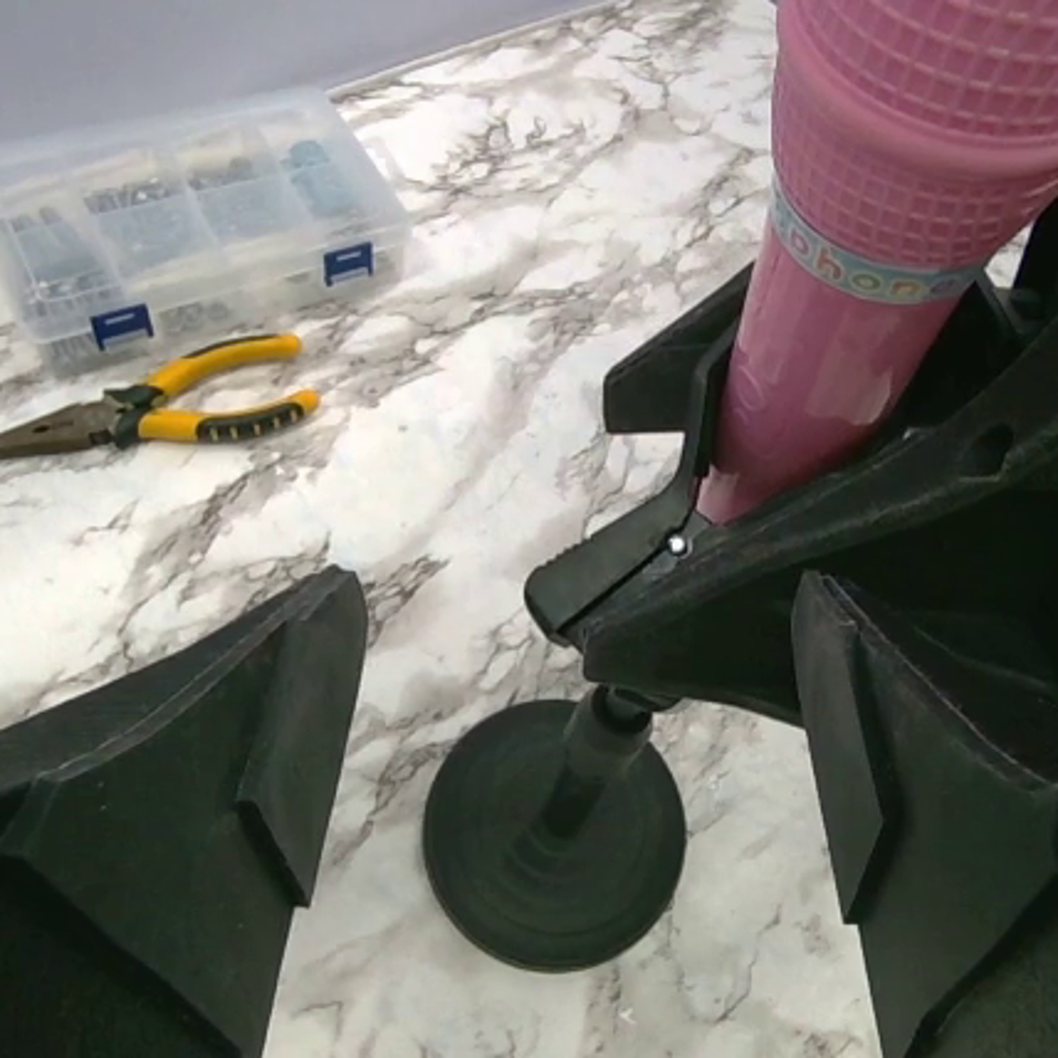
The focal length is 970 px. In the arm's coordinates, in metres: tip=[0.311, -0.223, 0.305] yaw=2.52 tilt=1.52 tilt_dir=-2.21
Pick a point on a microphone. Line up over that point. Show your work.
Microphone: at (972, 18)
Going straight down, the gripper lands at: (459, 963)
Gap right in the image ≈ 0.029 m
Gap up in the image ≈ 0.025 m
Image right, in the arm's axes = (cos(yaw), sin(yaw)) = (cos(2.52), sin(2.52)) = (-0.813, 0.582)
Image up, in the arm's axes = (-sin(yaw), cos(yaw)) = (-0.582, -0.813)
Move = gap right * image right + gap up * image up = 0.029 * (-0.813, 0.582) + 0.025 * (-0.582, -0.813) = (-0.038, -0.003) m
Target = tip + move = (0.311, -0.223) + (-0.038, -0.003) = (0.273, -0.226) m
Length of the move = sqrt((-0.038)^2 + (-0.003)^2) = 0.038 m
Already lined up (within 0.02 m)? 0.038 >= 0.02, so no
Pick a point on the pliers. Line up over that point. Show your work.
Pliers: at (127, 416)
Going straight down, the gripper lands at: (459, 963)
Gap right in the image ≈ -0.183 m
Gap up in the image ≈ 0.229 m
Image right, in the arm's axes = (cos(yaw), sin(yaw)) = (cos(2.52), sin(2.52)) = (-0.813, 0.582)
Image up, in the arm's axes = (-sin(yaw), cos(yaw)) = (-0.582, -0.813)
Move = gap right * image right + gap up * image up = -0.183 * (-0.813, 0.582) + 0.229 * (-0.582, -0.813) = (0.016, -0.293) m
Target = tip + move = (0.311, -0.223) + (0.016, -0.293) = (0.327, -0.516) m
Length of the move = sqrt(0.016^2 + (-0.293)^2) = 0.293 m
Already lined up (within 0.02 m)? 0.293 >= 0.02, so no
